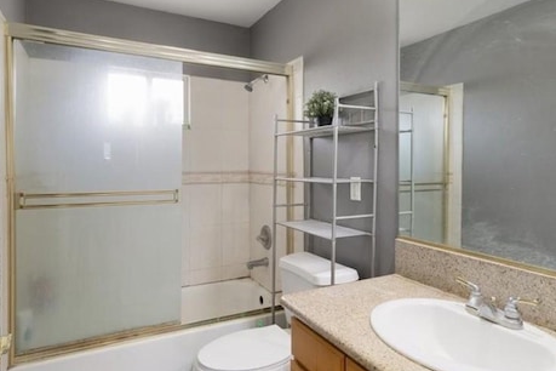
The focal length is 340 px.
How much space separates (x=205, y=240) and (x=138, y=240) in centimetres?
88

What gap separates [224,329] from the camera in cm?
207

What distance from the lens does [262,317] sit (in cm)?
219

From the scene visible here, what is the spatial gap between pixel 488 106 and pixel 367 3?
32.6 inches

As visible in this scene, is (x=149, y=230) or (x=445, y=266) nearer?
(x=445, y=266)

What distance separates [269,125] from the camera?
2.62m

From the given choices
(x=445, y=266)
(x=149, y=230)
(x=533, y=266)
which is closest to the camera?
(x=533, y=266)

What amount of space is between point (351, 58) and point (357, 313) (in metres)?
1.25

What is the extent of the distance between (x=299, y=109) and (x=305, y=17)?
566 mm

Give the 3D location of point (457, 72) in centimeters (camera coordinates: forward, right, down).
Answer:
(125, 66, -42)

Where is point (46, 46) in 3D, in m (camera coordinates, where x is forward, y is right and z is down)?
(1.76, -1.19, -0.72)

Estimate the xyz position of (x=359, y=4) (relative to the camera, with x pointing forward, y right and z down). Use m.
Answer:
(1.68, 0.40, -0.90)

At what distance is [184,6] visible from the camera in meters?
2.49

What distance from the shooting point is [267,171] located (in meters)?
2.68

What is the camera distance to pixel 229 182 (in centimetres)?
298

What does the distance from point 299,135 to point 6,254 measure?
1.61 meters

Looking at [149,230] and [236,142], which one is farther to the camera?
[236,142]

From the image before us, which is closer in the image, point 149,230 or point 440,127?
point 440,127

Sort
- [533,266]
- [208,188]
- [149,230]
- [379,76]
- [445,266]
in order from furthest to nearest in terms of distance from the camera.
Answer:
1. [208,188]
2. [149,230]
3. [379,76]
4. [445,266]
5. [533,266]

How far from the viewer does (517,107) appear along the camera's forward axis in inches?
41.7

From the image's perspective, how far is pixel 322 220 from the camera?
6.64 ft

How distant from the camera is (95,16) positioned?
7.83 feet

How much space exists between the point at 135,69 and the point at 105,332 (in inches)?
58.4
